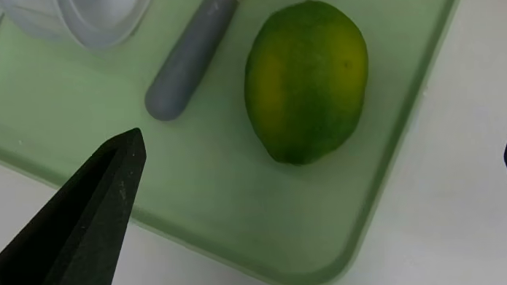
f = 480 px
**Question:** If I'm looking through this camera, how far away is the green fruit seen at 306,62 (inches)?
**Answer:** 8.7

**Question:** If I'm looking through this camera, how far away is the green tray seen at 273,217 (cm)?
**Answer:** 28.4

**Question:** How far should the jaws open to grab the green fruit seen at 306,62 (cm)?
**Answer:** 6.0

